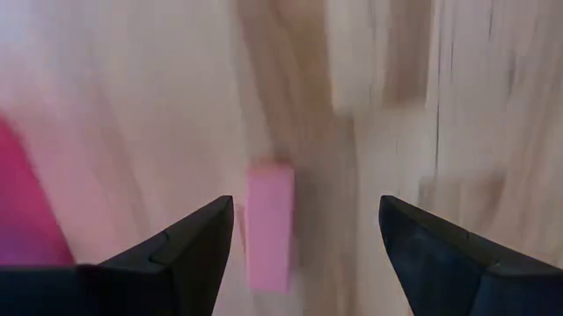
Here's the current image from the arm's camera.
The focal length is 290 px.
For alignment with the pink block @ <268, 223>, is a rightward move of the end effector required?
Nope
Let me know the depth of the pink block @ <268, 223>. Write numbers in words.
Six inches
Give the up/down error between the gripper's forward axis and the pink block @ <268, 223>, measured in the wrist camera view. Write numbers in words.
One inch down
